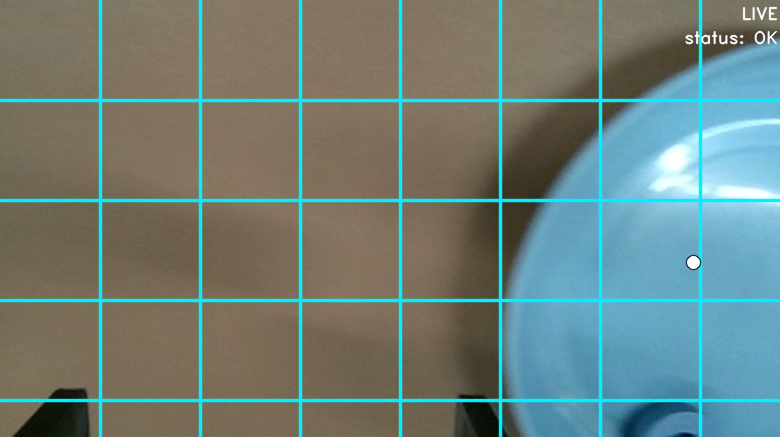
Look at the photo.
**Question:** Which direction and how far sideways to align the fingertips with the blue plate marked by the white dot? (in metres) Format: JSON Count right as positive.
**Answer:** {"right_m": 0.155}

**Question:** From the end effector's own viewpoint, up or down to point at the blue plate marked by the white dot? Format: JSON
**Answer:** {"answer": "up"}

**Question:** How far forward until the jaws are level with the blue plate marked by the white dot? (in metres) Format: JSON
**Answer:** {"answer_m": 0.074}

